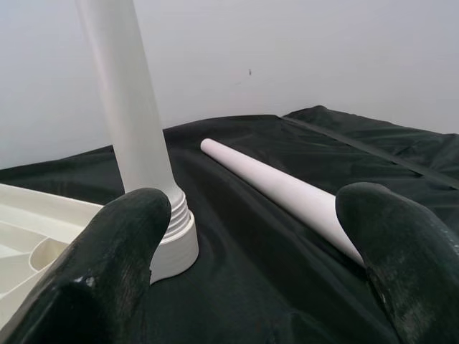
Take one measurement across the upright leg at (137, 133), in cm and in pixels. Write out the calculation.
True size ≈ 3.9 cm
Edge pixels: (111, 141), (161, 127)
Size in pixels = √((161 − 111)² + (141 − 127)²) = 52 px
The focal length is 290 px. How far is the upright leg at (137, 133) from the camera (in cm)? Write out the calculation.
Distance = focal length × true size ÷ size in pixels = 290 × 3.9 ÷ 52 = 21.8 cm
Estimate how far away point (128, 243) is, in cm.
7.0
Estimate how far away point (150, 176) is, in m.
0.23
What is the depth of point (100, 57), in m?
0.20
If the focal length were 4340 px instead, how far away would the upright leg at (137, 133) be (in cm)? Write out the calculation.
Distance = focal length × true size ÷ size in pixels = 4340 × 3.9 ÷ 52 = 325.5 cm
